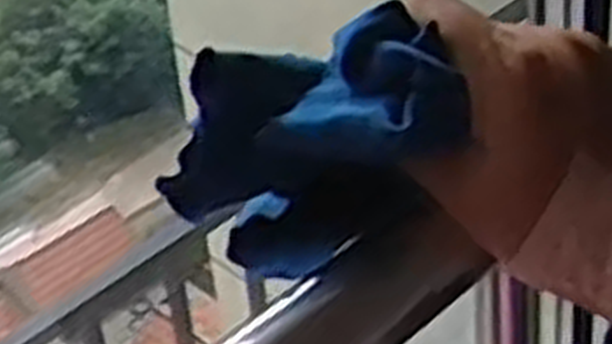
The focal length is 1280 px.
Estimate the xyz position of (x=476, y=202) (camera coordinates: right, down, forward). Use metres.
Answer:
(0.056, 0.010, 0.417)

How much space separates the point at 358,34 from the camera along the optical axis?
410mm

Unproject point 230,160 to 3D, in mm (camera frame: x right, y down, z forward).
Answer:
(-24, -4, 410)

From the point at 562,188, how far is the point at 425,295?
5.9cm

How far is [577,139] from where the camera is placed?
1.346ft

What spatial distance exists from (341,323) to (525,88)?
9.6 cm

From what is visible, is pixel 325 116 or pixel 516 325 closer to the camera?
pixel 325 116

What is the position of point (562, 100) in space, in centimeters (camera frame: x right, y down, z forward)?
(8.3, -2.3, 41.2)

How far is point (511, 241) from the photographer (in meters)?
0.419

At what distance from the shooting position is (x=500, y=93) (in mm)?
406

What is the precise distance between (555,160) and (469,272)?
0.051 meters

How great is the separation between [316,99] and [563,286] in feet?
0.340

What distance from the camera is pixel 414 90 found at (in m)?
0.408

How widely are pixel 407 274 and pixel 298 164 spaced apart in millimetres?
55

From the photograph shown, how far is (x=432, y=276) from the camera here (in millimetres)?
432

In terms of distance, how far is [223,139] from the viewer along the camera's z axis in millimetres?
406

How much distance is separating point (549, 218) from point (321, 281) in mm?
76

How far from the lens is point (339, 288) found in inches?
16.43

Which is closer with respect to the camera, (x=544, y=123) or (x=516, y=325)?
(x=544, y=123)

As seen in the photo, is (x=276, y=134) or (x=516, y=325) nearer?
(x=276, y=134)

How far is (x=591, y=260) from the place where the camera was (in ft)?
1.357
